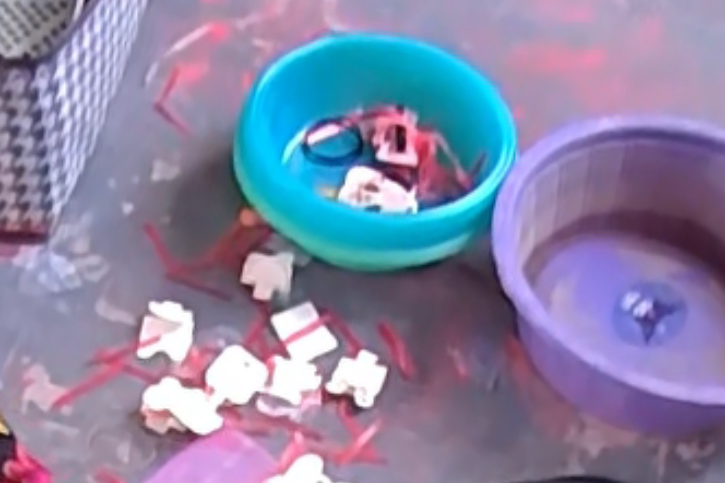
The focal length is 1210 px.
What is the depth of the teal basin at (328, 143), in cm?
104.3
